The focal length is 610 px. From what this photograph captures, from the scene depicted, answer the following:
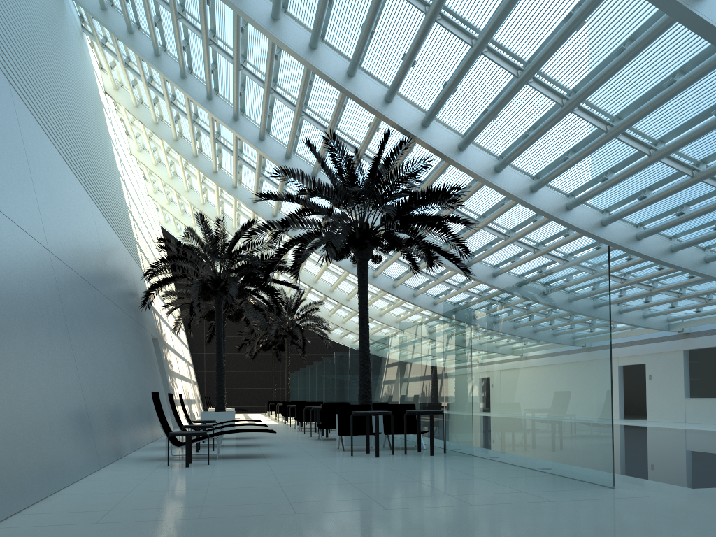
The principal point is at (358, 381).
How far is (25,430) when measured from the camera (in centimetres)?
620

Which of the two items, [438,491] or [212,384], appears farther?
[212,384]

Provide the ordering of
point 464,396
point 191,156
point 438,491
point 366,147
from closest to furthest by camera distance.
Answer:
1. point 438,491
2. point 464,396
3. point 366,147
4. point 191,156

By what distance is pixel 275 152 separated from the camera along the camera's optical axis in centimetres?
1885

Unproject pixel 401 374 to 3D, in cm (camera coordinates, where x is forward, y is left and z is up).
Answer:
(1317, -94, 16)

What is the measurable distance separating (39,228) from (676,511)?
868 cm

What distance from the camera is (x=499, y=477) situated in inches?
300

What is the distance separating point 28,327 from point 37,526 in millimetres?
3090

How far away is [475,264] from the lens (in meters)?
20.1

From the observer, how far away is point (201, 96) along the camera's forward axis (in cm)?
1844

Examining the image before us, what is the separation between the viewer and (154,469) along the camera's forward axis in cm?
886

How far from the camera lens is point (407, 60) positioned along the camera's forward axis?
459 inches

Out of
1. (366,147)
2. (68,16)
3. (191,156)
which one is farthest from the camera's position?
(191,156)

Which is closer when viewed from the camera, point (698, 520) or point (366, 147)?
point (698, 520)

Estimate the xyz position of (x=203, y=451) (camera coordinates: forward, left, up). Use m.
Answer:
(11.90, 3.02, -1.35)

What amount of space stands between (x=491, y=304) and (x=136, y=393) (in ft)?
28.1

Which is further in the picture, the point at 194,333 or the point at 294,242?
the point at 194,333

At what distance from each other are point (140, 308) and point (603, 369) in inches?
607

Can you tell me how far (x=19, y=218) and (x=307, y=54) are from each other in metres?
7.81

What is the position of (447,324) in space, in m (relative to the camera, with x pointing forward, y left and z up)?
(10.41, -1.52, 0.99)

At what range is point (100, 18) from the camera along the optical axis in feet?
58.8

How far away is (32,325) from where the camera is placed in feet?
23.8

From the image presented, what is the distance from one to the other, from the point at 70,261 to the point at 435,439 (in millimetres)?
7468
